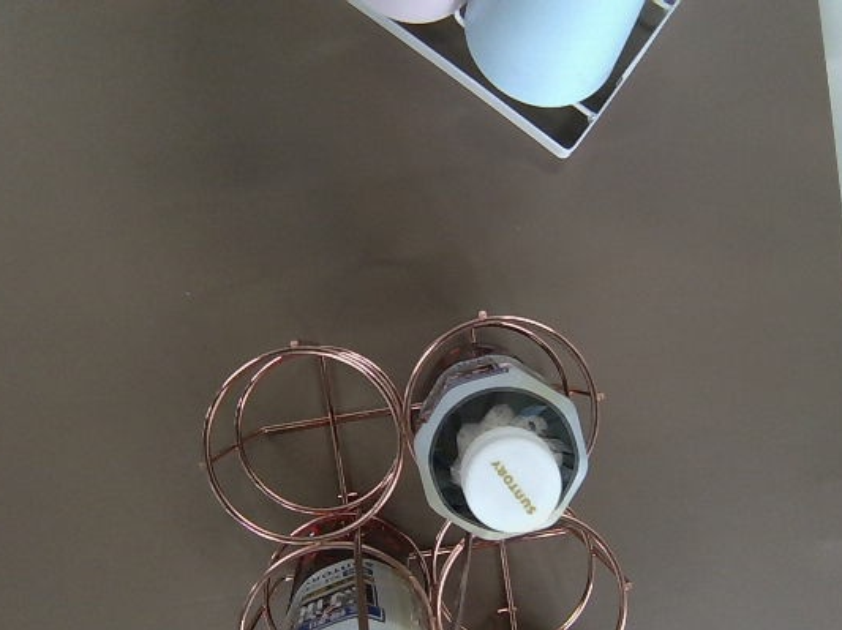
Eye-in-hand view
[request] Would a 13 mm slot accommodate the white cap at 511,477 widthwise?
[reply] No
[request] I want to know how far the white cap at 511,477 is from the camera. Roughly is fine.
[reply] Somewhere near 24 cm.
